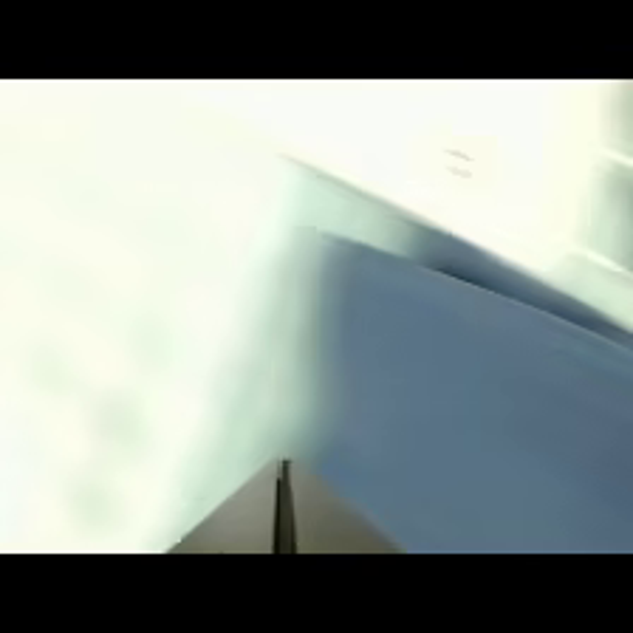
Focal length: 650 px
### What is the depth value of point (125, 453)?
508 mm

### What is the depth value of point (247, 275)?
458 mm

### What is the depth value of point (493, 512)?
399 mm

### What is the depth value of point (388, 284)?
419 mm

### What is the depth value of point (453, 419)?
405 mm

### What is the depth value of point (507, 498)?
395 mm

